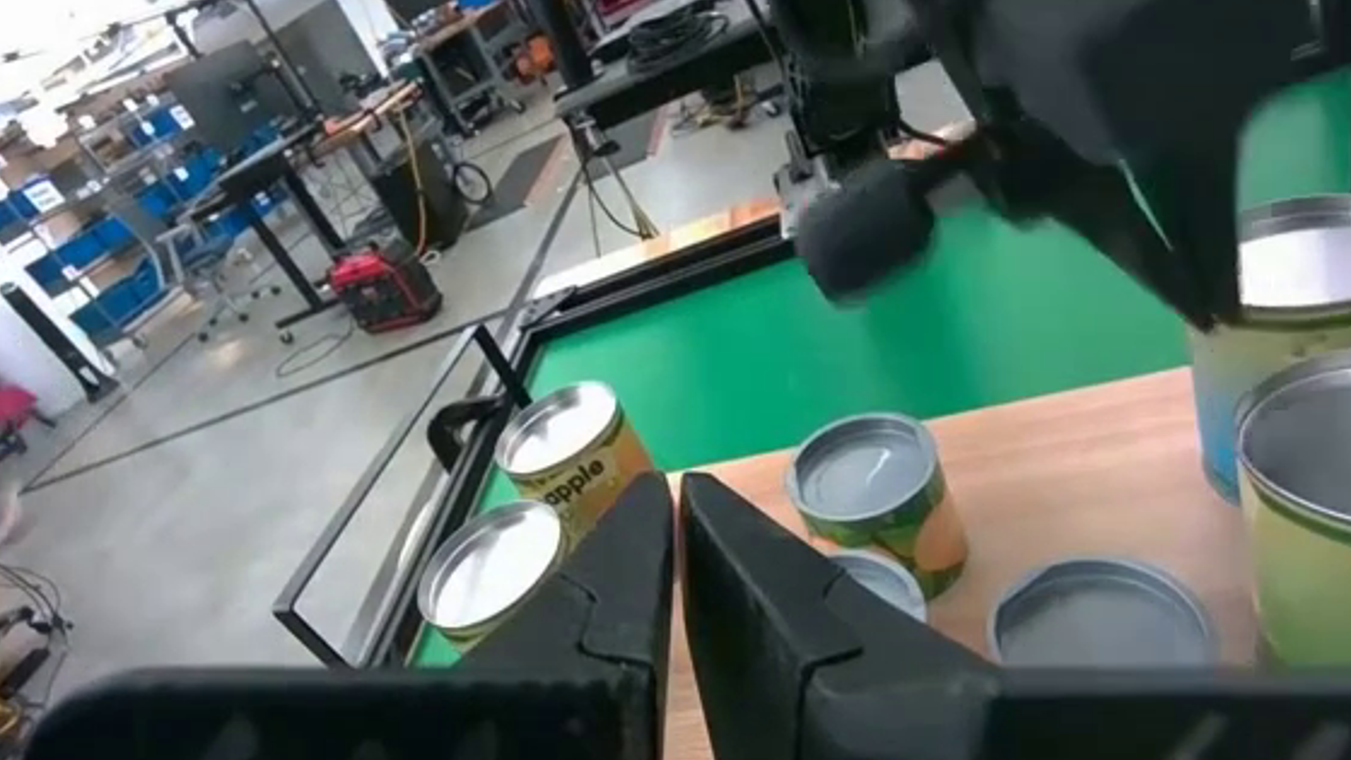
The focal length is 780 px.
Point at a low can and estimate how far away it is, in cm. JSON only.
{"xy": [867, 478], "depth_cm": 33.0}
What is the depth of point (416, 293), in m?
3.85
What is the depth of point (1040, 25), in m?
0.17
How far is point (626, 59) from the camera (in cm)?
113.5
